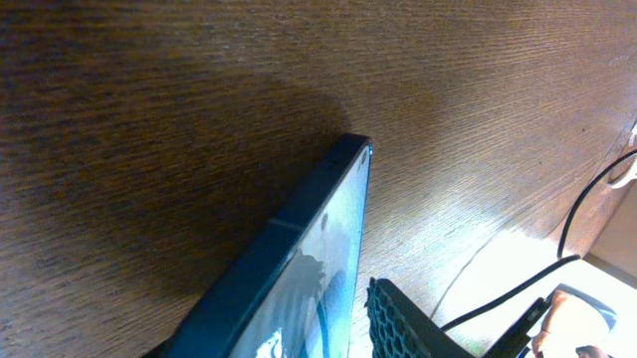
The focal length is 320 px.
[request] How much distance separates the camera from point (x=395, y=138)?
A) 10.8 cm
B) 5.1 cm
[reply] A
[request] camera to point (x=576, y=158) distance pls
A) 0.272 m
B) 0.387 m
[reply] A
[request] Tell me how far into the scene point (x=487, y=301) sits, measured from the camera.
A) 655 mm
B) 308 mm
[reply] B
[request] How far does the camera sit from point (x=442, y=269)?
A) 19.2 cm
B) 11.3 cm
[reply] A
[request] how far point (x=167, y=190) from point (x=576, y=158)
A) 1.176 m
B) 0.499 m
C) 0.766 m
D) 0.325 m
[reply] D
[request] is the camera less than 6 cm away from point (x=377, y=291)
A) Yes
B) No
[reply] B
